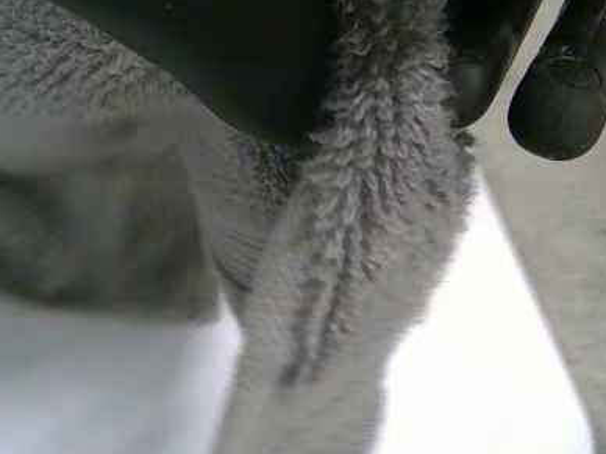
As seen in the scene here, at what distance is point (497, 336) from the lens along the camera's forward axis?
645mm

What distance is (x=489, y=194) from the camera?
716mm

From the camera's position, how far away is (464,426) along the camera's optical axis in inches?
22.05

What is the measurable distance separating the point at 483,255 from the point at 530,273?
0.085 meters

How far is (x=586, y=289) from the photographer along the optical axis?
0.678 m

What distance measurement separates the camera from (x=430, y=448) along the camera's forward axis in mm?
517

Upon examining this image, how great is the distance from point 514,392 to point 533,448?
5.6 cm

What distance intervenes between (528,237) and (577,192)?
8.0 centimetres

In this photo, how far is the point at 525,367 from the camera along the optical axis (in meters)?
0.660

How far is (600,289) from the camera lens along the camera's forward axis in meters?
0.668

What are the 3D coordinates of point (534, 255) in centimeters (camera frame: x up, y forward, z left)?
(-3.3, 70.5, -27.1)

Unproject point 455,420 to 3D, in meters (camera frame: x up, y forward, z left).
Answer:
(-0.171, 0.556, -0.136)

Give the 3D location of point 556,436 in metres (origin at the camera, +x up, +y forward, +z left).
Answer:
(-0.224, 0.660, -0.272)

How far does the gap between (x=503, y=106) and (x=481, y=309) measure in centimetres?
22.9

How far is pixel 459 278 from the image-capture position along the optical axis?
63.1 cm

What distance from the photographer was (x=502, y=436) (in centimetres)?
59.6
